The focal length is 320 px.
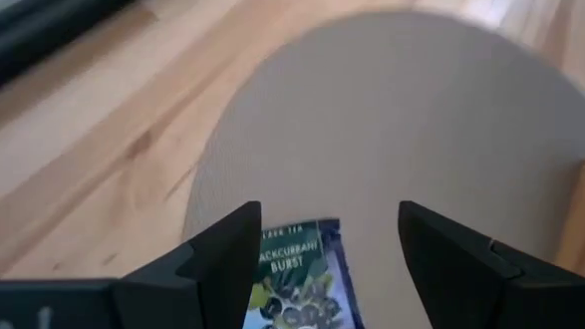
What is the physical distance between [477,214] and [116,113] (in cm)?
22.1

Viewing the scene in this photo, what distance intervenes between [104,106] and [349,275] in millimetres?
153

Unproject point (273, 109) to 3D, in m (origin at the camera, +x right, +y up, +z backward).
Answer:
(-0.011, 0.032, -0.189)

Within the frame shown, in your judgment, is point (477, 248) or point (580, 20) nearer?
point (477, 248)

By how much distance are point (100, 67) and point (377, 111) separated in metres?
0.162

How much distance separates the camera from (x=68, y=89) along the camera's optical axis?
0.163 meters

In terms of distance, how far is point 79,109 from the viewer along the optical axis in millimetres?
161

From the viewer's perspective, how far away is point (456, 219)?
0.198 m

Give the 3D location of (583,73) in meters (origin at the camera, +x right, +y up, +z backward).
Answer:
(0.275, 0.086, -0.292)

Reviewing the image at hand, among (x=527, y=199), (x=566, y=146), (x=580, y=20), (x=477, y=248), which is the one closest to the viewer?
(x=477, y=248)

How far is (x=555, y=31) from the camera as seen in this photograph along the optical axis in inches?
11.91

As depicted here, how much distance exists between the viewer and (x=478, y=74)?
25.0 centimetres

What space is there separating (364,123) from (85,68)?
0.521ft

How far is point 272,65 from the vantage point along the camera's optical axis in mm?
200

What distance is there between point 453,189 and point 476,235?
0.471 feet

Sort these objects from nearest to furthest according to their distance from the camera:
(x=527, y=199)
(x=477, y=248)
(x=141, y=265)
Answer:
(x=477, y=248) < (x=141, y=265) < (x=527, y=199)

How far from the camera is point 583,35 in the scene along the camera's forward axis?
31.3 cm

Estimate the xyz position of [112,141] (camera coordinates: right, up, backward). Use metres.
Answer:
(-0.089, 0.012, -0.160)

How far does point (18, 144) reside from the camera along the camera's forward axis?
14.9cm

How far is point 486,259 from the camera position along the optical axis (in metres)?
0.064

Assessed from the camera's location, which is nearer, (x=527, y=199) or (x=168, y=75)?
(x=168, y=75)

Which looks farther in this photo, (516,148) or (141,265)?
(516,148)

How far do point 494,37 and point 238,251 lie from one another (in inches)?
11.78
